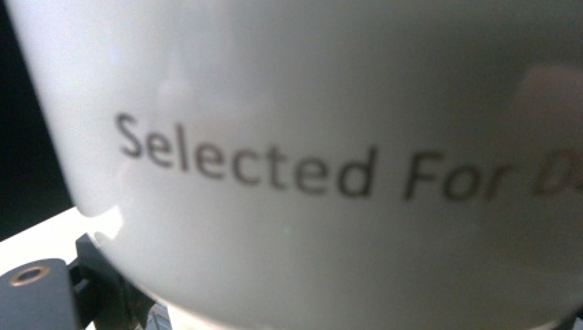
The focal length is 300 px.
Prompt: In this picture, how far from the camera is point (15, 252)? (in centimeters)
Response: 41.6 centimeters

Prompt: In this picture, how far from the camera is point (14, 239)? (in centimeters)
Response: 44.0 centimeters

